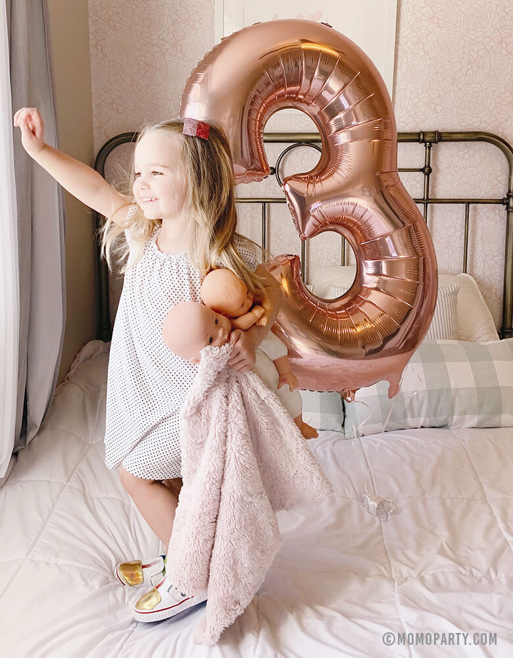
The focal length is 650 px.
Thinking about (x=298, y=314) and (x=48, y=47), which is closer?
(x=298, y=314)

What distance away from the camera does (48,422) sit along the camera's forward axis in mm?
1883

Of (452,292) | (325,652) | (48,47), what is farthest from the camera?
(452,292)

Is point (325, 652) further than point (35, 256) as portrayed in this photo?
No

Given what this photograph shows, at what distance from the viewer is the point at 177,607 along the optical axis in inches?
45.5

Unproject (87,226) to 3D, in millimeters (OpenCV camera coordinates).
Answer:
(-633, -385, 2428)

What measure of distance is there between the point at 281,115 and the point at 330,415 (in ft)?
3.71

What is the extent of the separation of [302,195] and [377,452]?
0.85m

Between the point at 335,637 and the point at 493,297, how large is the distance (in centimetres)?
170

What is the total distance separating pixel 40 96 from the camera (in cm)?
178

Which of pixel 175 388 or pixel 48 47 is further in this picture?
pixel 48 47

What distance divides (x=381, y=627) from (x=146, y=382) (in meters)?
0.59

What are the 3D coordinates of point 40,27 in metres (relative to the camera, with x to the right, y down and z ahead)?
(-0.59, -0.82, 1.76)

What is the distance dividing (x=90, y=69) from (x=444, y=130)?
4.27ft

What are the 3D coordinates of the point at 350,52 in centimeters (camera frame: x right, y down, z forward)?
(17, -51, 119)

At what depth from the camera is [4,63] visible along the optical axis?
1496 millimetres

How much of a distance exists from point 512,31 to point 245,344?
184 centimetres

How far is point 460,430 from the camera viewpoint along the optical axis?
1.93 meters

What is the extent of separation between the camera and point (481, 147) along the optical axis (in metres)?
2.35

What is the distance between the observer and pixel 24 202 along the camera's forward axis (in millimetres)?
1689

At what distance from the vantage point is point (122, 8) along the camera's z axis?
232 centimetres

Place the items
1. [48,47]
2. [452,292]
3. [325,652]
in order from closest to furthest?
1. [325,652]
2. [48,47]
3. [452,292]

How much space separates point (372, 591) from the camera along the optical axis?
4.03 feet
